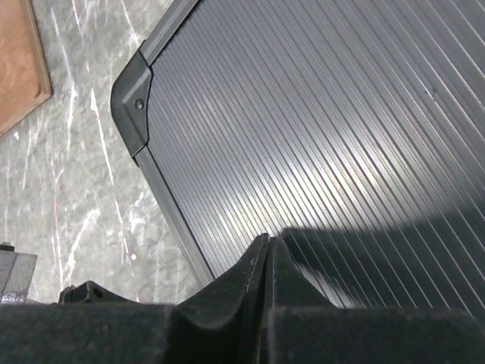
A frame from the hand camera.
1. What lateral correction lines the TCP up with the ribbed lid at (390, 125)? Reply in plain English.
I need to move sideways to line up with the ribbed lid at (390, 125), and the move is 42 millimeters to the right.
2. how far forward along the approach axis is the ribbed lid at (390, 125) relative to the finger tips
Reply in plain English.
To be level with the ribbed lid at (390, 125), the gripper must still advance 16 millimeters.
